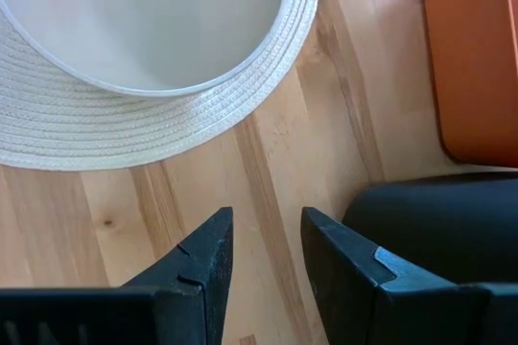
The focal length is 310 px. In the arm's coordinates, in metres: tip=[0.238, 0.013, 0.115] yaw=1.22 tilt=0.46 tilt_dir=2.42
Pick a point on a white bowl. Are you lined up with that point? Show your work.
White bowl: at (149, 48)
Spot straight below the gripper: (228, 209)
Gap right in the image: about -0.058 m
Gap up in the image: about 0.116 m
Image right, in the arm's axes = (cos(yaw), sin(yaw)) = (cos(1.22), sin(1.22)) = (0.344, 0.939)
Image up, in the arm's axes = (-sin(yaw), cos(yaw)) = (-0.939, 0.344)
Move = gap right * image right + gap up * image up = -0.058 * (0.344, 0.939) + 0.116 * (-0.939, 0.344) = (-0.129, -0.015) m
Goal = tip + move = (0.238, 0.013) + (-0.129, -0.015) = (0.109, -0.002) m
Distance to move = sqrt((-0.129)^2 + (-0.015)^2) = 0.130 m
Lined up (within 0.02 m)? 0.130 >= 0.02, so no
